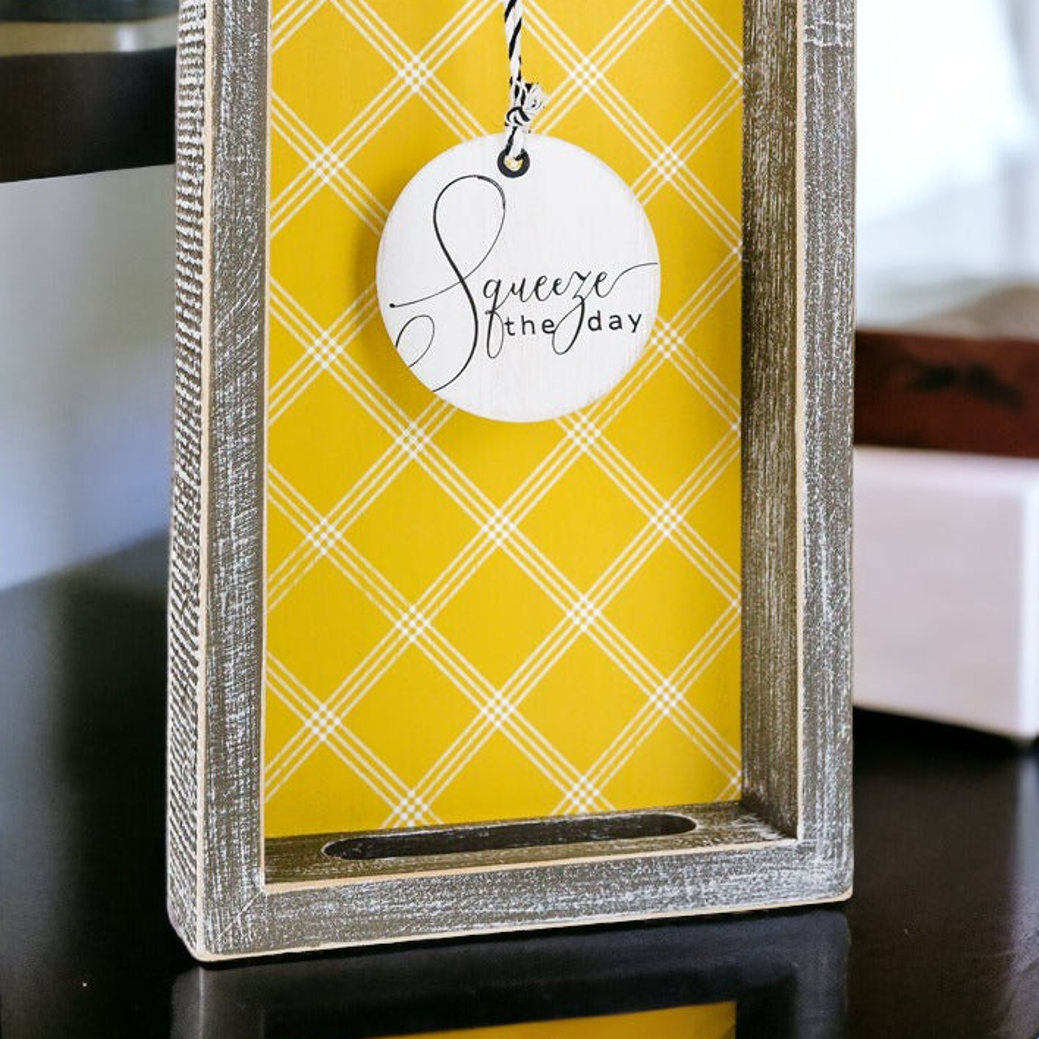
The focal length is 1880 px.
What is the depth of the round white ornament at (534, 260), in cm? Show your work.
Opposite edges: (531, 133), (531, 424)
True size: about 8.4 cm
Size in pixels = 424 - 133 = 291 px
Depth = focal length * true size / size in pixels = 1880 * 8.4 / 291 = 54.3 cm
